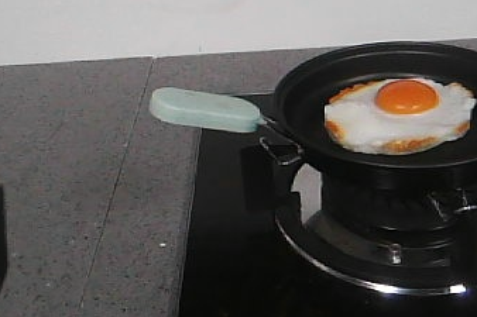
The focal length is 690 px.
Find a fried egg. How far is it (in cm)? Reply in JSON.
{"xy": [394, 117], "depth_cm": 44.4}
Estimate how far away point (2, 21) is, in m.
0.712
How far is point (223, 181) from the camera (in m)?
0.520
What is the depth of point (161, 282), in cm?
43.3
